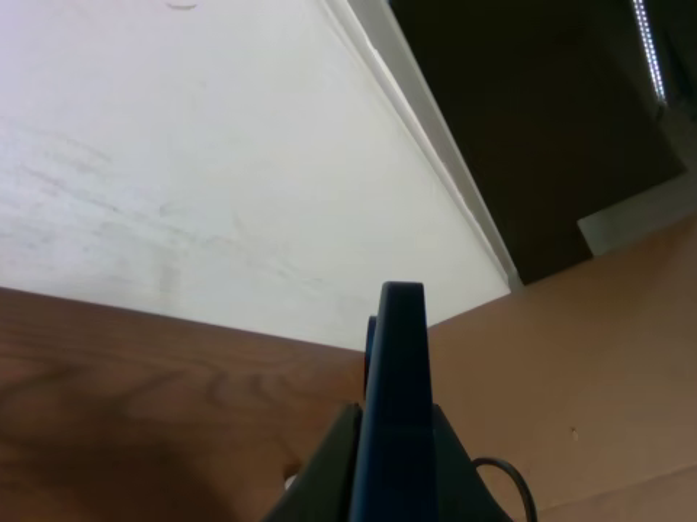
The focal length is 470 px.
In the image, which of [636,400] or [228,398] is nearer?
[228,398]

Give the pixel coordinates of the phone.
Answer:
[397,406]

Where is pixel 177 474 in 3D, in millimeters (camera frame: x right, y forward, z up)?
(-171, 493, -217)

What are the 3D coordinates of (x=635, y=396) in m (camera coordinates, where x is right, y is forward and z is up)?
(0.532, 0.821, -0.252)

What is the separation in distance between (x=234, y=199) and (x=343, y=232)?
5.57 inches

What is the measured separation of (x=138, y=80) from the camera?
0.270 metres

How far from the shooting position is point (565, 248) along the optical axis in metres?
0.971

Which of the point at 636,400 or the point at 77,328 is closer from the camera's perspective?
the point at 77,328

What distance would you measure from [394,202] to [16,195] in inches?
11.89

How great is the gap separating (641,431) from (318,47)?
0.878m

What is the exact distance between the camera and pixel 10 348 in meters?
0.402

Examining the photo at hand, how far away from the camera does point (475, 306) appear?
1008 mm

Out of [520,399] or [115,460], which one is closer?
[115,460]

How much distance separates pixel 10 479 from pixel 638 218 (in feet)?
3.427

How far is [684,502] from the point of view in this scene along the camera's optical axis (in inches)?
29.52

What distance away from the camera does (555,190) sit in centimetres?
91.7

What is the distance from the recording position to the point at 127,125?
0.297 meters

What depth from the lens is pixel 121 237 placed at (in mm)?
403
